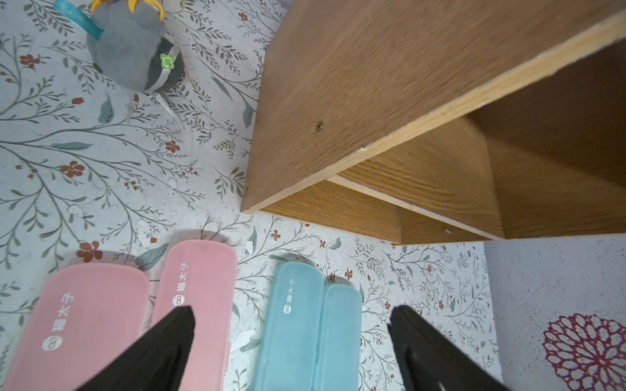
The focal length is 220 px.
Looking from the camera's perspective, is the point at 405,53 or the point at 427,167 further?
the point at 427,167

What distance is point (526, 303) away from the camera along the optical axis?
21.57 inches

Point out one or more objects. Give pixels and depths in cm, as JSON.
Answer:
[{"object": "grey plush bird", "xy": [135, 57], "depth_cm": 20.2}]

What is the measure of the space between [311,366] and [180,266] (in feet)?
0.685

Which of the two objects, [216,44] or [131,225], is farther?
[216,44]

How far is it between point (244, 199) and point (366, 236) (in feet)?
0.702

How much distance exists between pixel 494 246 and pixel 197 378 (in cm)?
78.2

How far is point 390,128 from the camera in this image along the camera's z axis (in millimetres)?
103

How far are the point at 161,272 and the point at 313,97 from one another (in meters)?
0.212

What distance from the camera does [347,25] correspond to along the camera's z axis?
0.510 feet

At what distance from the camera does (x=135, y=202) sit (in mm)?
229

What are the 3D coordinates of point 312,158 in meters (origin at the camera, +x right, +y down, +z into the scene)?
(0.010, -0.024, 0.159)

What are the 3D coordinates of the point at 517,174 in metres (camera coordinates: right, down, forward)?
(0.293, -0.024, 0.291)

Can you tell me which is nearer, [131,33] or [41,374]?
[41,374]

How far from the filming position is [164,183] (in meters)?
0.246

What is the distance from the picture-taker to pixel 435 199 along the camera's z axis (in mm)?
213

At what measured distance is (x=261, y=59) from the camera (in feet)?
1.158

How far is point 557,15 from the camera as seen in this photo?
0.061 metres
